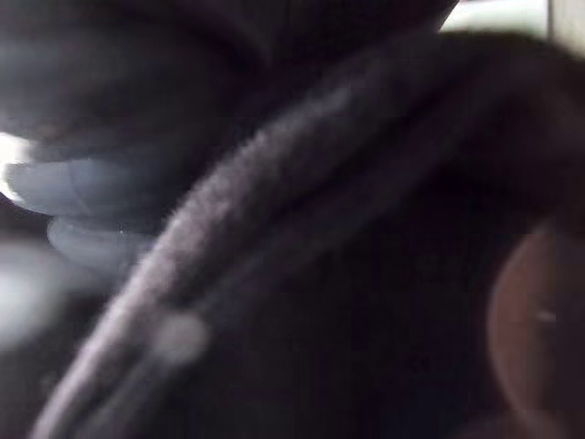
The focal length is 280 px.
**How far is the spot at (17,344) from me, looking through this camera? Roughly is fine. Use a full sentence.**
The estimated depth of the spot at (17,344) from the camera is 7cm.

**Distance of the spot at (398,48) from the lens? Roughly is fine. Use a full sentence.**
From where the picture was taken, the spot at (398,48) is about 5cm away.

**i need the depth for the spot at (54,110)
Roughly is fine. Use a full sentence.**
The distance from the camera to the spot at (54,110) is 5cm.

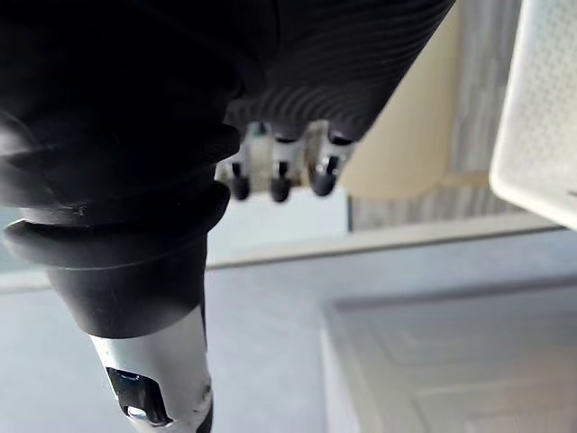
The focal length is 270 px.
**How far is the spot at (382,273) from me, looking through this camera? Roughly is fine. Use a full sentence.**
The estimated depth of the spot at (382,273) from the camera is 59cm.

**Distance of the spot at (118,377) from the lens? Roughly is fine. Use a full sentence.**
From where the picture was taken, the spot at (118,377) is about 7cm away.

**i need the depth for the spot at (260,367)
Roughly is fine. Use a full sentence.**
The distance from the camera to the spot at (260,367) is 70cm.

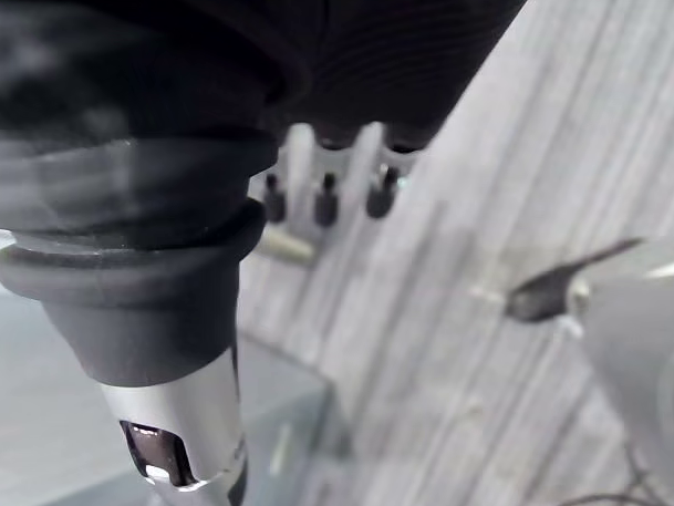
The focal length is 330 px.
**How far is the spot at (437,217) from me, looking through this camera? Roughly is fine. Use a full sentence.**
The estimated depth of the spot at (437,217) from the camera is 60cm.

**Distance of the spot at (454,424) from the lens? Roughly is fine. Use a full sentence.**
From where the picture was taken, the spot at (454,424) is about 58cm away.

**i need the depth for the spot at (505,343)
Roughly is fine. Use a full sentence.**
The distance from the camera to the spot at (505,343) is 55cm.

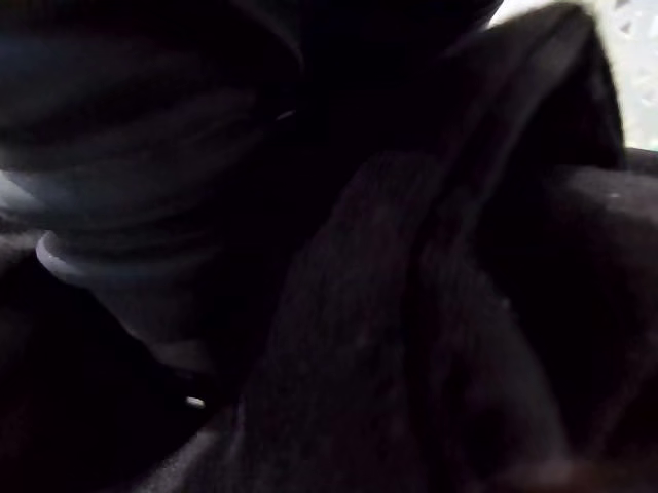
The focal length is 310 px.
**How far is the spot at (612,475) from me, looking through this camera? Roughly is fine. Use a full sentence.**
The estimated depth of the spot at (612,475) from the camera is 3cm.

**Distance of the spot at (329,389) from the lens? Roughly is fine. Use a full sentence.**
From where the picture was taken, the spot at (329,389) is about 4cm away.

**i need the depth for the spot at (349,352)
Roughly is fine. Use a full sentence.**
The distance from the camera to the spot at (349,352) is 4cm.

